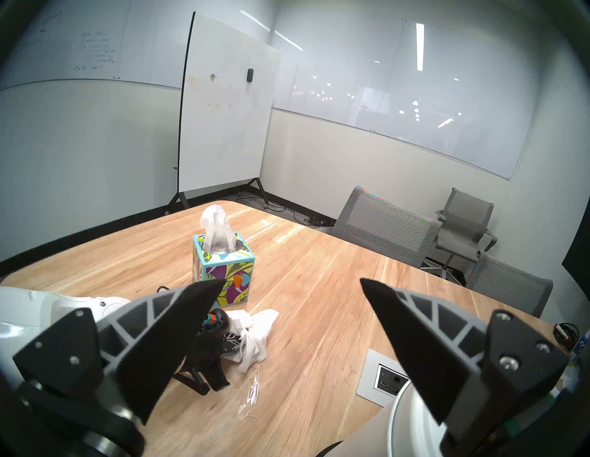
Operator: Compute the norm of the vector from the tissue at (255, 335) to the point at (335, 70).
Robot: 264.9 cm.
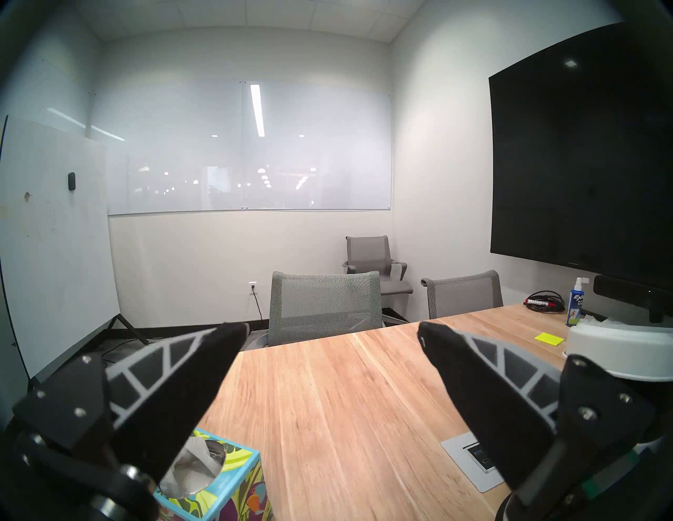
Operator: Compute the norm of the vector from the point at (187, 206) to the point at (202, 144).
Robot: 56.5 cm.
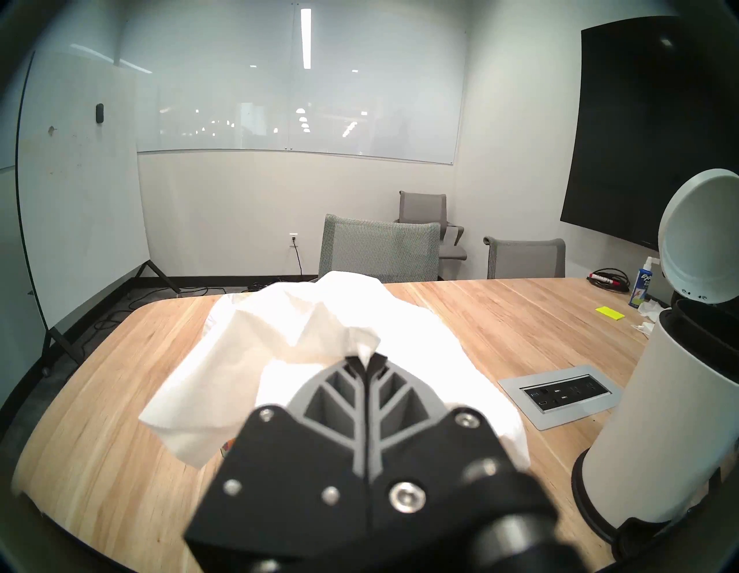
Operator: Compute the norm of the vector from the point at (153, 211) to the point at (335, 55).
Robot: 193.9 cm.
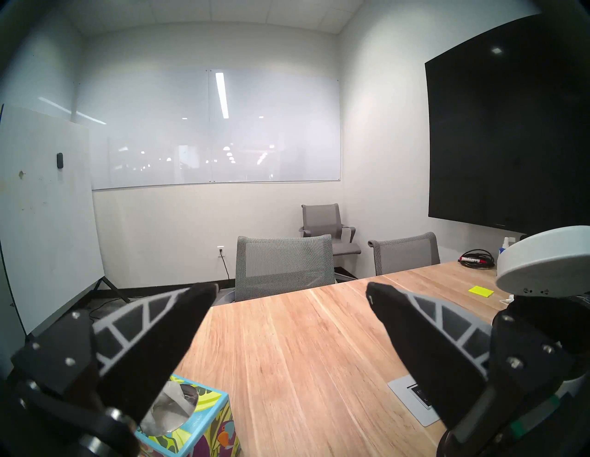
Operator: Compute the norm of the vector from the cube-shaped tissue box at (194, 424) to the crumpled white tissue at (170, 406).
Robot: 3.7 cm.
